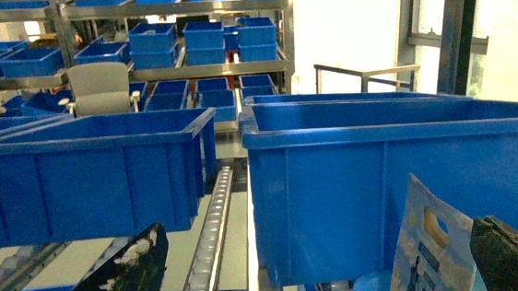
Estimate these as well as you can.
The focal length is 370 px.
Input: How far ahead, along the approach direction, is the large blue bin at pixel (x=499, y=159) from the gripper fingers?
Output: 0.258 metres ahead.
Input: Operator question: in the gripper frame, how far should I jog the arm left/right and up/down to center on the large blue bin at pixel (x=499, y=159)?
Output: Move the gripper 0.218 metres to the right and 0.140 metres down.
